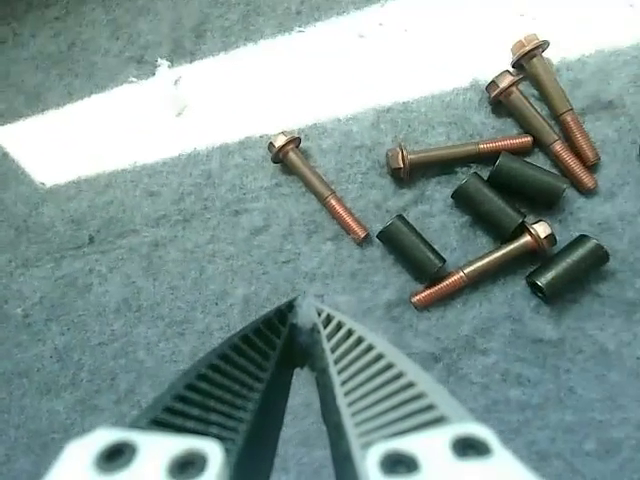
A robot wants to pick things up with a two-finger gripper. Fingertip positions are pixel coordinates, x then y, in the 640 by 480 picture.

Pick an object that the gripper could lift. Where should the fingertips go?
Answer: [[296, 208], [344, 172]]

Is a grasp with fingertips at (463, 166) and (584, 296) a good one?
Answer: Yes

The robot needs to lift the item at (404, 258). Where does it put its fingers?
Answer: [[451, 170], [555, 317]]

